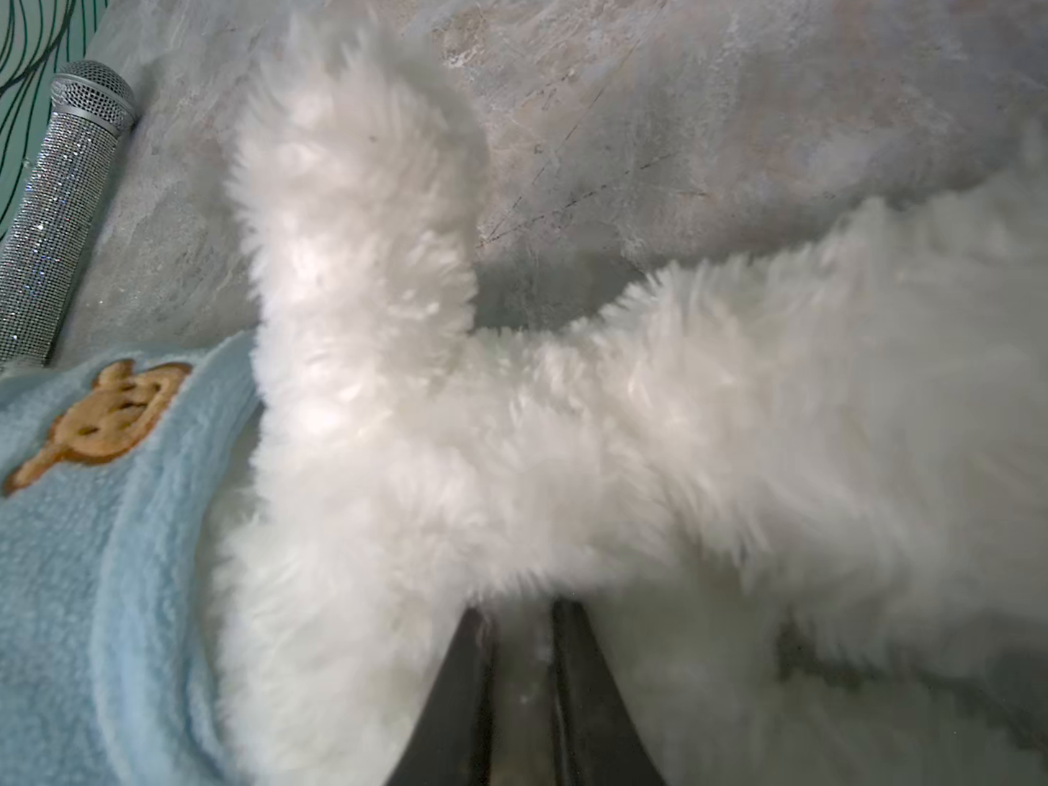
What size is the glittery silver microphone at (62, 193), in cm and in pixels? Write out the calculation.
Physical size ~ 21.4 cm
Endpoints: (7, 364), (104, 66)
Apparent size = sqrt((104 - 7)**2 + (364 - 66)**2) = 313 px
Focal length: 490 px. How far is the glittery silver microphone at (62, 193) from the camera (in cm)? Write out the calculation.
Depth = focal length * physical size / apparent size = 490 * 21.4 / 313 = 33.5 cm
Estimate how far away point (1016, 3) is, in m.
0.132
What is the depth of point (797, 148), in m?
0.148
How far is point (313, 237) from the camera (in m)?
0.094
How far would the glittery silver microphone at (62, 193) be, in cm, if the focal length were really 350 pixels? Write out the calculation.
Depth = focal length * physical size / apparent size = 350 * 21.4 / 313 = 23.9 cm
